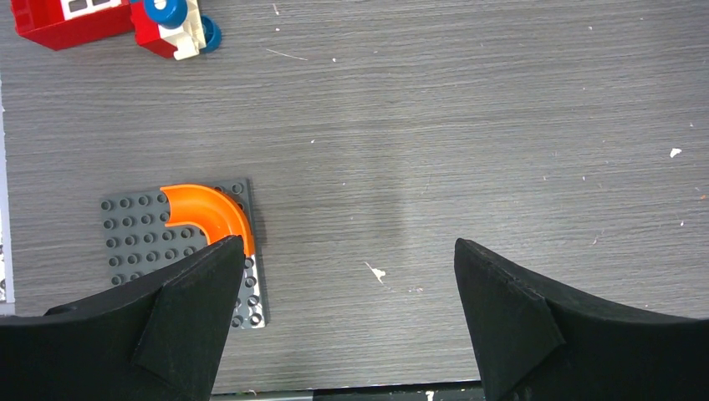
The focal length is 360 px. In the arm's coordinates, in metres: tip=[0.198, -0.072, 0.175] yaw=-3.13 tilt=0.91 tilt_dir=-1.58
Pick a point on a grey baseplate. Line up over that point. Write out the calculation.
Grey baseplate: at (146, 246)
Spot straight below the gripper: (347, 230)
Error right in the picture ≈ -0.169 m
Error up in the picture ≈ -0.013 m
Picture right, in the arm's axes = (cos(yaw), sin(yaw)) = (cos(-3.13), sin(-3.13)) = (-1.000, -0.012)
Picture up, in the arm's axes = (-sin(yaw), cos(yaw)) = (0.012, -1.000)
Move = error right × picture right + error up × picture up = -0.169 × (-1.000, -0.012) + (-0.013) × (0.012, -1.000) = (0.169, 0.015) m
Target = tip + move = (0.198, -0.072) + (0.169, 0.015) = (0.367, -0.057) m
Length of the move = √(0.169² + 0.015²) = 0.170 m
Lined up already (within 0.02 m)? 0.170 ≥ 0.02, so no
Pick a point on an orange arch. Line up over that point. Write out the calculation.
Orange arch: at (202, 208)
Spot straight below the gripper: (347, 230)
Error right in the picture ≈ -0.116 m
Error up in the picture ≈ 0.018 m
Picture right, in the arm's axes = (cos(yaw), sin(yaw)) = (cos(-3.13), sin(-3.13)) = (-1.000, -0.012)
Picture up, in the arm's axes = (-sin(yaw), cos(yaw)) = (0.012, -1.000)
Move = error right × picture right + error up × picture up = -0.116 × (-1.000, -0.012) + 0.018 × (0.012, -1.000) = (0.116, -0.017) m
Target = tip + move = (0.198, -0.072) + (0.116, -0.017) = (0.314, -0.089) m
Length of the move = √(0.116² + (-0.017)²) = 0.117 m
Lined up already (within 0.02 m)? 0.117 ≥ 0.02, so no
